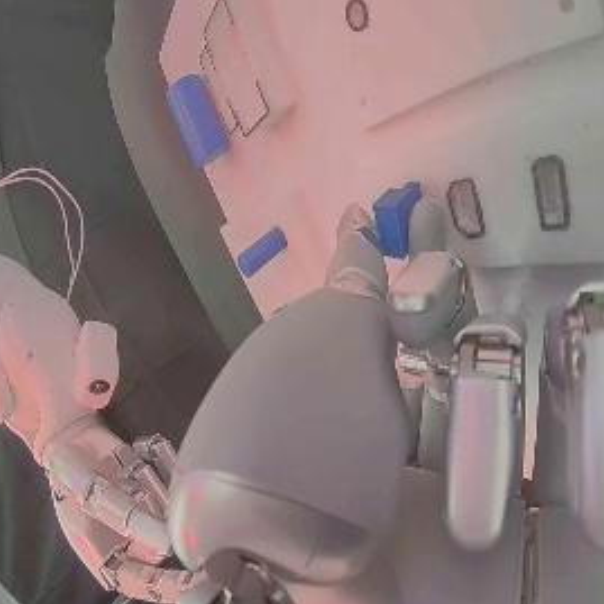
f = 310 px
> Distance of the spot at pixel (x=544, y=126) from the lens in centimetres?
Roughly 7.4 cm
> Distance between the spot at pixel (x=555, y=70) and the spot at pixel (x=544, y=218) please
Measure in centimetres.
Roughly 4.5 cm
> What's farther from the viewpoint: the spot at pixel (x=275, y=191) or the spot at pixel (x=436, y=171)?
The spot at pixel (x=275, y=191)
> Which one's further back, the spot at pixel (x=555, y=70) or the spot at pixel (x=544, y=218)?
The spot at pixel (x=544, y=218)
> Distance of the spot at pixel (x=445, y=48) from the lens in centimetres?
Roughly 8.7 cm
> The spot at pixel (x=360, y=75) — depth in centimetres?
Roughly 12.2 cm
